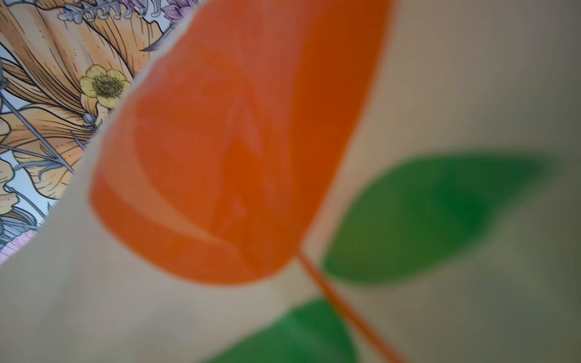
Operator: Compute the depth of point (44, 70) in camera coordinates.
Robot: About 29.4cm.
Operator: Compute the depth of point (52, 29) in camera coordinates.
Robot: About 28.8cm.
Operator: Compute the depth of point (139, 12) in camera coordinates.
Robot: About 32.4cm.
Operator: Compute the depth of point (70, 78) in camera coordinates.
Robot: About 30.8cm.
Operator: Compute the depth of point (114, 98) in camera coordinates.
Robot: About 33.6cm.
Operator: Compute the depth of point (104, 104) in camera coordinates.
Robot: About 33.3cm.
